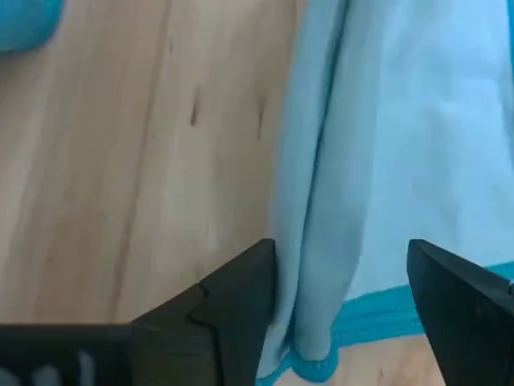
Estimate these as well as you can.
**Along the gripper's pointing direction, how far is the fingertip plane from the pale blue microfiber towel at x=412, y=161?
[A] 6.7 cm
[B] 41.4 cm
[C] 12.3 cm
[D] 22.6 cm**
[A]

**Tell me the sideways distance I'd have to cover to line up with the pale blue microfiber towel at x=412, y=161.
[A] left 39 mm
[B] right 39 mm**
[B]

